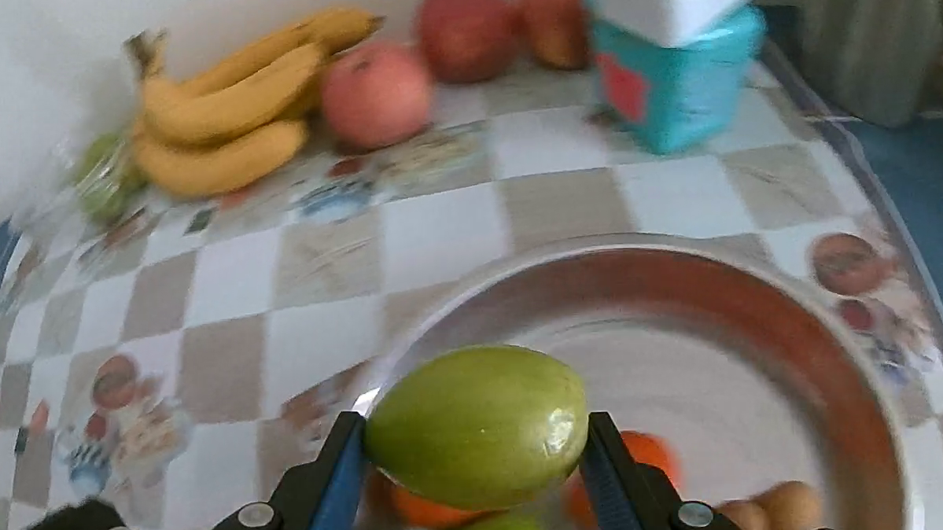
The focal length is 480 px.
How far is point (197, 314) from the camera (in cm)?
25.7
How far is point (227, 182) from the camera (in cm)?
29.6
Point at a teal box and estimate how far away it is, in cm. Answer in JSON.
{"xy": [675, 97], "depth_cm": 21.4}
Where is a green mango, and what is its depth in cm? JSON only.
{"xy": [482, 427], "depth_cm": 9.3}
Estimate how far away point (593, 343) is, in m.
0.202
